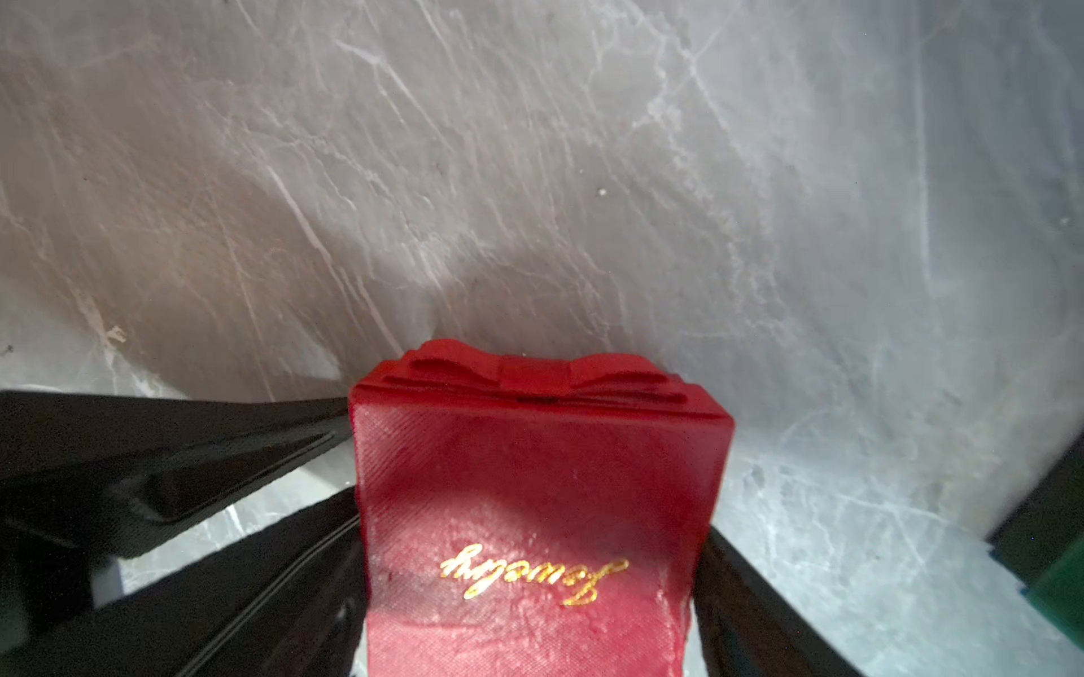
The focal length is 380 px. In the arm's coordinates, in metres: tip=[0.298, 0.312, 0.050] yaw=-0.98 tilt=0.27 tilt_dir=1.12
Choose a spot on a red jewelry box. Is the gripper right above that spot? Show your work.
Red jewelry box: at (540, 473)
Going straight down, the gripper lands at: (532, 546)
Error right in the image ≈ 0.001 m
Error up in the image ≈ 0.022 m
Image right, in the arm's axes = (cos(yaw), sin(yaw)) = (cos(-0.98), sin(-0.98)) = (0.557, -0.830)
Image up, in the arm's axes = (-sin(yaw), cos(yaw)) = (0.830, 0.557)
Move = error right · image right + error up · image up = 0.001 · (0.557, -0.830) + 0.022 · (0.830, 0.557) = (0.019, 0.011) m
Target = tip + move = (0.298, 0.312) + (0.019, 0.011) = (0.317, 0.323) m
Length of the move = √(0.019² + 0.011²) = 0.022 m
Lined up (within 0.02 m)? 0.022 ≥ 0.02, so no
